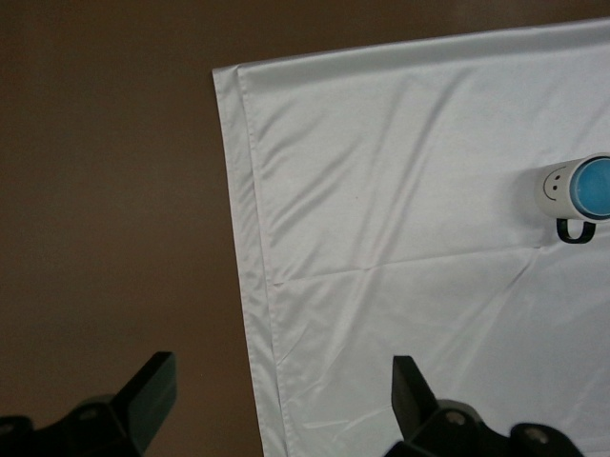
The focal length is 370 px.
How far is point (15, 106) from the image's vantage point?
588 mm

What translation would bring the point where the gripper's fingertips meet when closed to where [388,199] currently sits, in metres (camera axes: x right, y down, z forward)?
(0.138, -0.115, 0.423)

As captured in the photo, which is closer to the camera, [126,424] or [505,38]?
[126,424]

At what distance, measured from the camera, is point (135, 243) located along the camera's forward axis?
60.0cm

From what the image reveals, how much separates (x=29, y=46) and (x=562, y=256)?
914 millimetres

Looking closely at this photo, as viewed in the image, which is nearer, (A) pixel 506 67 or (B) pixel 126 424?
(B) pixel 126 424

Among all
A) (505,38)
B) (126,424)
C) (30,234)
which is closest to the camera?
(126,424)

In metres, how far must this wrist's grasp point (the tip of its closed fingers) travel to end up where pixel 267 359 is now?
0.471

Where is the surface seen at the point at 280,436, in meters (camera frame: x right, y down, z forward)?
(-0.046, 0.343, 0.617)

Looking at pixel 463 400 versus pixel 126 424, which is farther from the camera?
pixel 463 400

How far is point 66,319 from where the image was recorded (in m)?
0.610

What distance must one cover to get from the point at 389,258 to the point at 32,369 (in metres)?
0.623

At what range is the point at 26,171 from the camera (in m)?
0.595

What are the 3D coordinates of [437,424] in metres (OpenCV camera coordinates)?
(0.036, 0.054, 0.102)

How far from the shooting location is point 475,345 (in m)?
0.600

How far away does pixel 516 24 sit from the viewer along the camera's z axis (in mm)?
565

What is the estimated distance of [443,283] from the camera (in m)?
0.595

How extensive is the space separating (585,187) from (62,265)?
31.48 inches

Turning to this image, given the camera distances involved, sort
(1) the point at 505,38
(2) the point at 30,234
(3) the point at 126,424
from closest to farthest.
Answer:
1. (3) the point at 126,424
2. (1) the point at 505,38
3. (2) the point at 30,234

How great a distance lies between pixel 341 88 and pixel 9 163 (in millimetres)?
550

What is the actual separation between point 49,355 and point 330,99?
2.060ft

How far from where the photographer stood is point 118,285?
1.985 ft

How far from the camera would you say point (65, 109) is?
0.587 metres

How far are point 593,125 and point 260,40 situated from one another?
53.7 centimetres

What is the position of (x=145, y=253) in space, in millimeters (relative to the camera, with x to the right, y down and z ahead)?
(-266, 34, 601)

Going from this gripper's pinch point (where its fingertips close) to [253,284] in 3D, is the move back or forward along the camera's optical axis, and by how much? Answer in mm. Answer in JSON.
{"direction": "forward", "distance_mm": 436}

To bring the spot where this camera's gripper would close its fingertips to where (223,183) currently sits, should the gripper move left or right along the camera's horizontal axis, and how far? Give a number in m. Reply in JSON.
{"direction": "left", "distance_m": 0.125}
